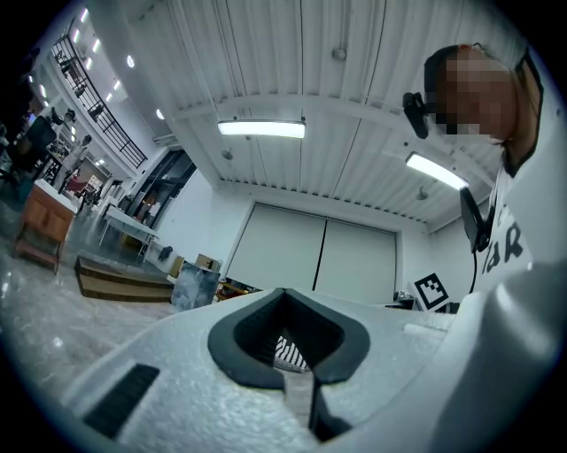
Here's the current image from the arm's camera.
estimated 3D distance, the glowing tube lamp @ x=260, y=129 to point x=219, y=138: 1.22 m.
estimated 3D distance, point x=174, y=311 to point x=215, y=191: 2.92 m.
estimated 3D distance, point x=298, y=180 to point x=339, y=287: 2.35 m.
